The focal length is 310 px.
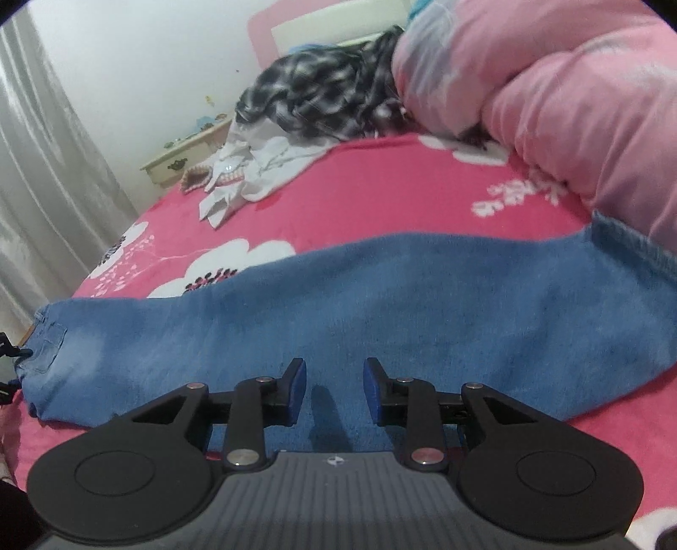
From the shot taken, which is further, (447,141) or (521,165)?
(447,141)

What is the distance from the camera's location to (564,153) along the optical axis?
0.640 ft

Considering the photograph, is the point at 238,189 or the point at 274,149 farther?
the point at 274,149

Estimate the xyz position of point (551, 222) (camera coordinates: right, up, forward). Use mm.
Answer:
(195, 61, 233)

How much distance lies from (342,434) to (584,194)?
0.27 meters

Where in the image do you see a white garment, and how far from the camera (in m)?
[253, 169], 0.618 m

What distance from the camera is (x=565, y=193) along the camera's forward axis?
24.1cm

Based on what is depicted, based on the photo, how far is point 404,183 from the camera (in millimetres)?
373

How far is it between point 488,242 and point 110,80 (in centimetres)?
189.1

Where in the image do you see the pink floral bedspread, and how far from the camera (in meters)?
[381, 190], 0.379 meters

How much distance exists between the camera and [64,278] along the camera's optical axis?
3.544 feet

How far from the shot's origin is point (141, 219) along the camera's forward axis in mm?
700

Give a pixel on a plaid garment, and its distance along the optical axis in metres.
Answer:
(321, 97), 0.542 metres

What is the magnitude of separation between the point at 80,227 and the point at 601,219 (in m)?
1.72

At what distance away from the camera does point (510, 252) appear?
20.0 centimetres

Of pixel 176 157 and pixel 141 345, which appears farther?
pixel 176 157

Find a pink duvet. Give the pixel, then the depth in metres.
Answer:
(571, 97), 0.160 metres

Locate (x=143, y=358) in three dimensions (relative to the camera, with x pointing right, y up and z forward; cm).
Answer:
(-19.4, -6.9, 27.3)

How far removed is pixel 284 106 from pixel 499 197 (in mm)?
469

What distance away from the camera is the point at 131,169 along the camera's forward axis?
1.41m

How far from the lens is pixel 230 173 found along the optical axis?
64.5cm
